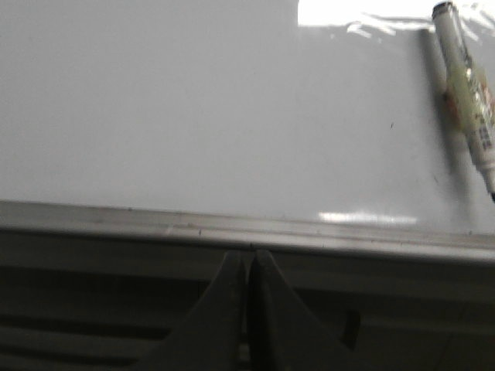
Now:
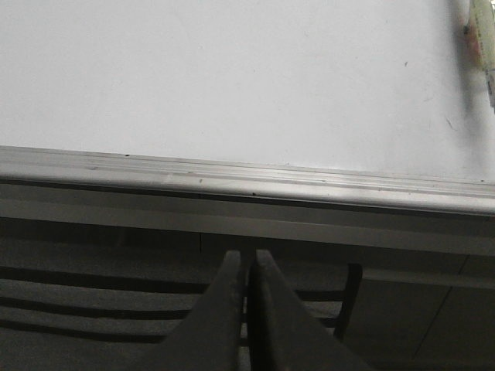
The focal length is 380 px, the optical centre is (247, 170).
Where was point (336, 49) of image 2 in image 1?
[327, 110]
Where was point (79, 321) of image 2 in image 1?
[75, 369]
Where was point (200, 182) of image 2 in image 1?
[200, 234]
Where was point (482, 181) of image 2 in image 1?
[469, 233]
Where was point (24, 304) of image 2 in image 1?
[21, 352]
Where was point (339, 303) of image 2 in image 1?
hidden
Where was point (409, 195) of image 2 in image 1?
[400, 247]
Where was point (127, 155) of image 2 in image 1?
[130, 209]
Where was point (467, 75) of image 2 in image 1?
[449, 135]
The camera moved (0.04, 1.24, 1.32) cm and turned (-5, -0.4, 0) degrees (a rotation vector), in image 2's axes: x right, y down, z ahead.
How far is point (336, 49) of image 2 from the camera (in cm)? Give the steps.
Match in image 1: (327, 110)
Lens distortion: small
Corrected for the turn = (327, 110) rotated by (5, 0.4, 0) degrees = (331, 75)
Disparity in y = 75 - 49 = 26 px
Pixels from centre = 75 - 170 = -95 px
Depth = (focal length * move down - pixels from centre * move ahead) / disparity = (380 * 1.24 - (-95) * 1.32) / 26 = (471.2 - (-125.4)) / 26 = 596.6 / 26 = 22.9 cm
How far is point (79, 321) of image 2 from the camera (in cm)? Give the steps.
Match in image 1: (75, 369)
Lens distortion: small
Corrected for the turn = (75, 369) rotated by (5, 0.4, 0) degrees = (85, 328)
Disparity in y = 328 - 321 = 7 px, too small to triangulate
Depth by eye ≈ 38.1 cm
